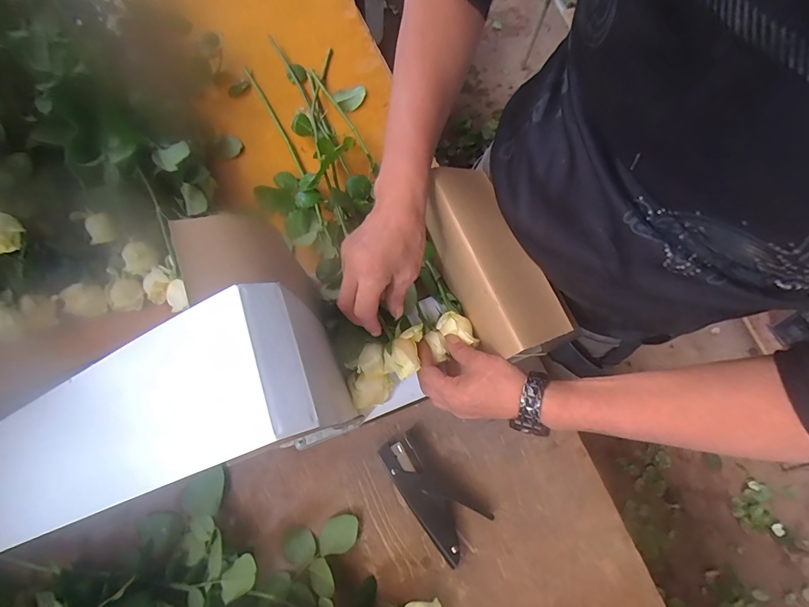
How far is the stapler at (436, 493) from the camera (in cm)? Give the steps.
Edges: (399, 434), (491, 520)
Physical size ≈ 15.5 cm
Size in pixels = √((491 - 399)² + (520 - 434)²) = 126 px
Focal length ≈ 380 px
Depth = focal length · physical size / size in pixels = 380 · 15.5 / 126 = 46.7 cm
